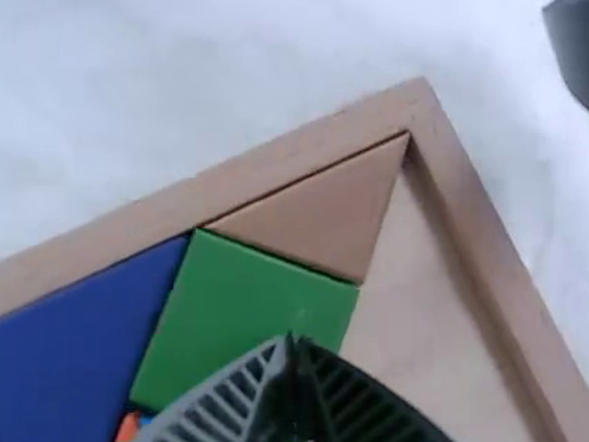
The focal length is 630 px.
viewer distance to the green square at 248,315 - 13.0 cm
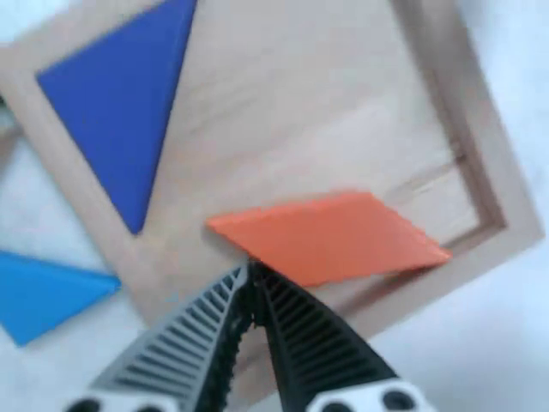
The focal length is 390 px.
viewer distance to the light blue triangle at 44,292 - 11.2 cm
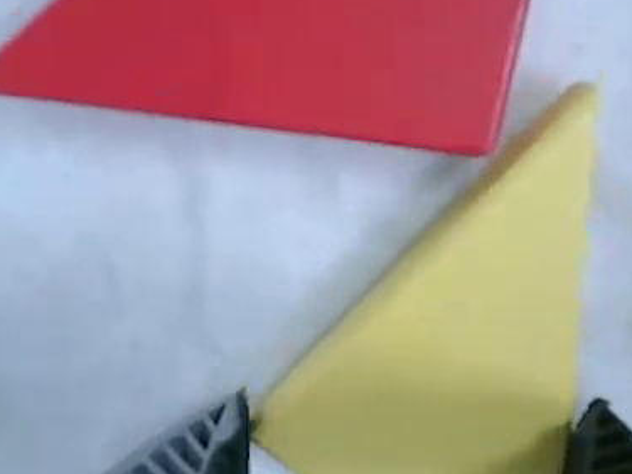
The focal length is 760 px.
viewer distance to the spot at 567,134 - 10.8 cm
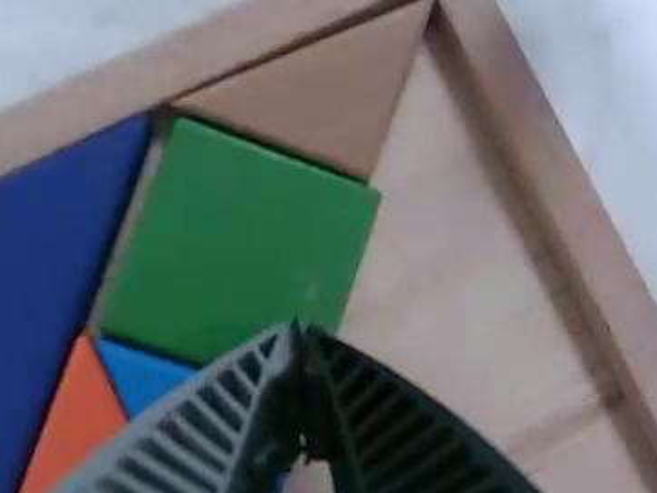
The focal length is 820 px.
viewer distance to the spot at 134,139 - 13.7 cm
